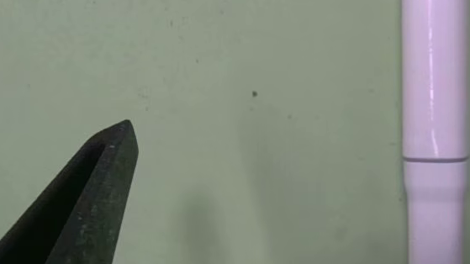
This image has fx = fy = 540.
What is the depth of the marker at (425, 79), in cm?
12.7
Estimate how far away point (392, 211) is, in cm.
14.9
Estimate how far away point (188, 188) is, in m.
0.173
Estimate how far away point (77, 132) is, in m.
0.187
